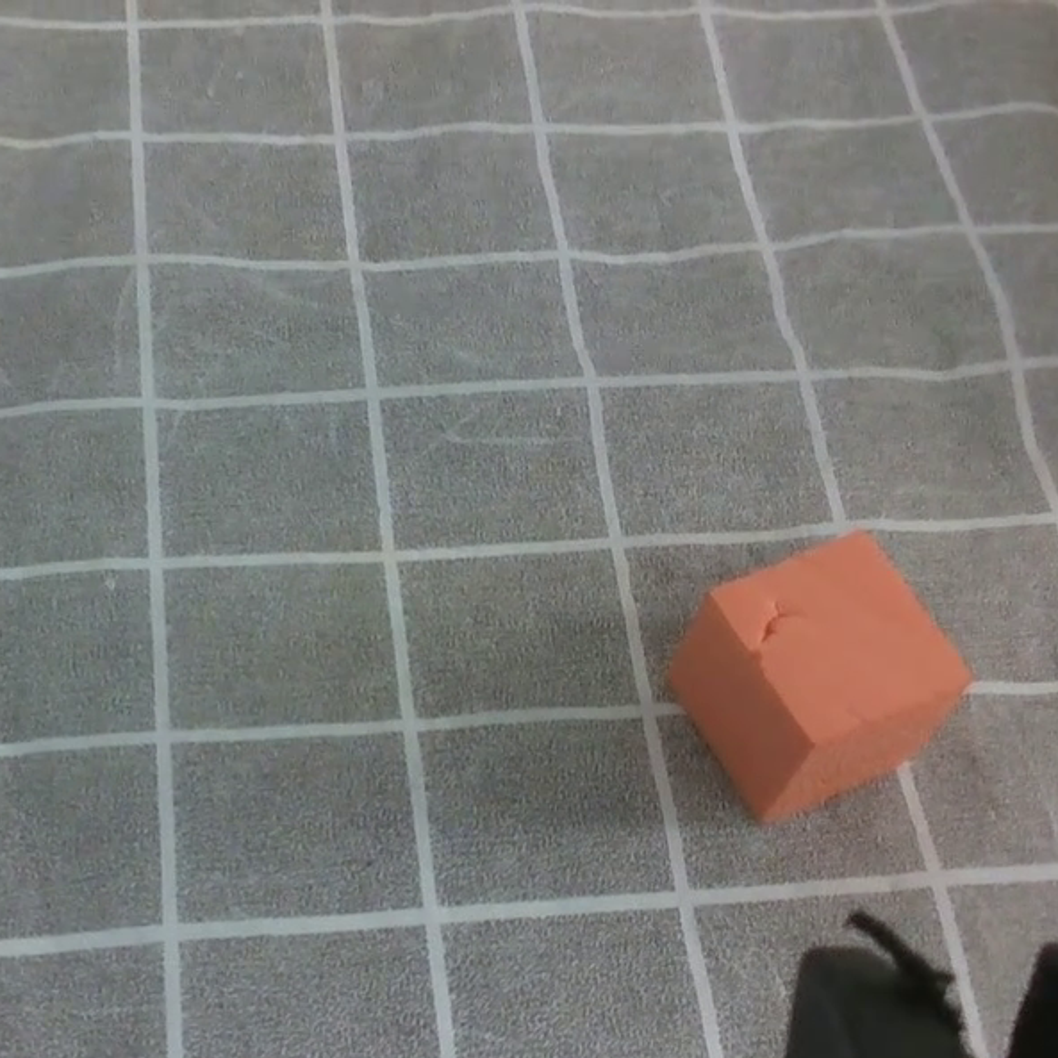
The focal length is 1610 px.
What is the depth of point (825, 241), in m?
0.39
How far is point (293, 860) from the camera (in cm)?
30.1
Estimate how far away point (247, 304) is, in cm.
36.4
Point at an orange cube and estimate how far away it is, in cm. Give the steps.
Location: (818, 666)
Opposite edges: (707, 742), (921, 603)
Size in the image = √((921 - 707)² + (742 - 603)²) = 255 px
Real size ≈ 4.7 cm
Distance from the camera = focal length · real size / size in the image = 1610 · 4.7 / 255 = 29.7 cm
